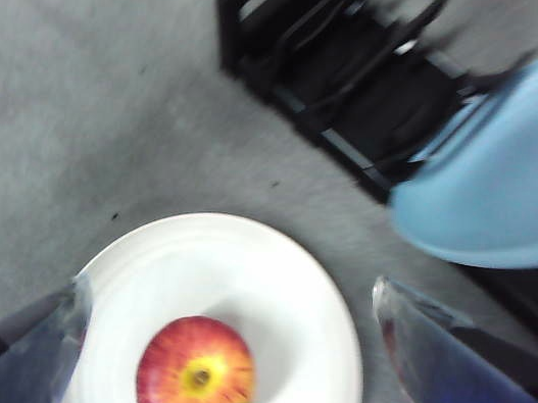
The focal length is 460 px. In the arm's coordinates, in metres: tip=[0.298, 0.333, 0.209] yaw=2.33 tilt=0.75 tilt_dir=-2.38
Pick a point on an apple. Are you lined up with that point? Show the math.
Apple: at (197, 368)
Where the gripper would land, going straight down: (232, 334)
Error right in the image ≈ -0.019 m
Error up in the image ≈ -0.018 m
Image right, in the arm's axes = (cos(yaw), sin(yaw)) = (cos(2.33), sin(2.33)) = (-0.688, 0.725)
Image up, in the arm's axes = (-sin(yaw), cos(yaw)) = (-0.725, -0.688)
Move = error right * image right + error up * image up = -0.019 * (-0.688, 0.725) + (-0.018) * (-0.725, -0.688) = (0.026, -0.001) m
New position = tip + move = (0.298, 0.333) + (0.026, -0.001) = (0.324, 0.332) m
Length of the move = sqrt(0.026^2 + (-0.001)^2) = 0.026 m
Lined up (within 0.02 m)? 0.026 >= 0.02, so no
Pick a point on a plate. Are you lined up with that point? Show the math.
Plate: at (226, 268)
Where the gripper would land, going straight down: (232, 334)
Error right in the image ≈ -0.005 m
Error up in the image ≈ 0.049 m
Image right, in the arm's axes = (cos(yaw), sin(yaw)) = (cos(2.33), sin(2.33)) = (-0.688, 0.725)
Image up, in the arm's axes = (-sin(yaw), cos(yaw)) = (-0.725, -0.688)
Move = error right * image right + error up * image up = -0.005 * (-0.688, 0.725) + 0.049 * (-0.725, -0.688) = (-0.032, -0.037) m
New position = tip + move = (0.298, 0.333) + (-0.032, -0.037) = (0.266, 0.296) m
Length of the move = sqrt((-0.032)^2 + (-0.037)^2) = 0.049 m
Lined up (within 0.02 m)? 0.049 >= 0.02, so no
